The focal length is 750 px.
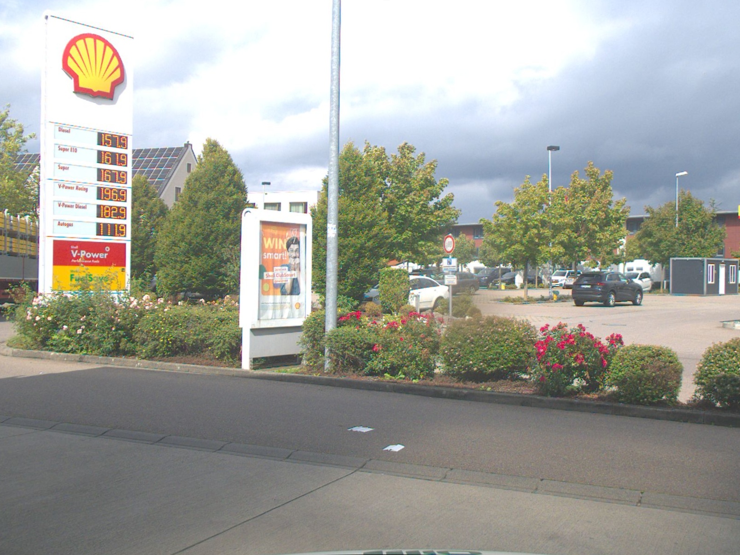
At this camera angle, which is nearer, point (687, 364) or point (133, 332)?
point (687, 364)

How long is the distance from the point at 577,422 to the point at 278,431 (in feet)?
10.6

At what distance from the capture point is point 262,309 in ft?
43.1

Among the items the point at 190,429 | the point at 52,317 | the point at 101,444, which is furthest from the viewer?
the point at 52,317

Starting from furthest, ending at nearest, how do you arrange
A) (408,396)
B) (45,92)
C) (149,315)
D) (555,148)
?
(555,148) → (45,92) → (149,315) → (408,396)

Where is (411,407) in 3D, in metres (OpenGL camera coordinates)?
(0.51, -1.51, -9.13)

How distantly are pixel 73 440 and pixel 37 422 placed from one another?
3.21 feet

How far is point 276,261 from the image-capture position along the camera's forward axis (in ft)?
43.9

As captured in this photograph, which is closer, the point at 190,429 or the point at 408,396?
the point at 190,429

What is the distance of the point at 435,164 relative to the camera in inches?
1240

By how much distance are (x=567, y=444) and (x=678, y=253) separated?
48.7 meters

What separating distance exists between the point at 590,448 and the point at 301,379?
5.45m

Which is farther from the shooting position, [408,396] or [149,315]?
[149,315]

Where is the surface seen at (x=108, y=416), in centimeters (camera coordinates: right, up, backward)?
(-294, -149, -847)

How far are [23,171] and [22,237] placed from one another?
4455 cm

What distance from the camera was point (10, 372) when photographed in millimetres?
12567

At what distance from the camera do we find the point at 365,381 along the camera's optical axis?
10580 millimetres

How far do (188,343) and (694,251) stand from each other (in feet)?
157

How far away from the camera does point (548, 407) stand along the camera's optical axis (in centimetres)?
901

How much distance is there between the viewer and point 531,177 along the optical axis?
127 feet

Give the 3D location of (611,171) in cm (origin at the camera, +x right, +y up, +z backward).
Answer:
(1386, 579, -4263)

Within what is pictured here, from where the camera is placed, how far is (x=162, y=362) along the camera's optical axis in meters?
12.9

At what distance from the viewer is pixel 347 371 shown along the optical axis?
38.0ft
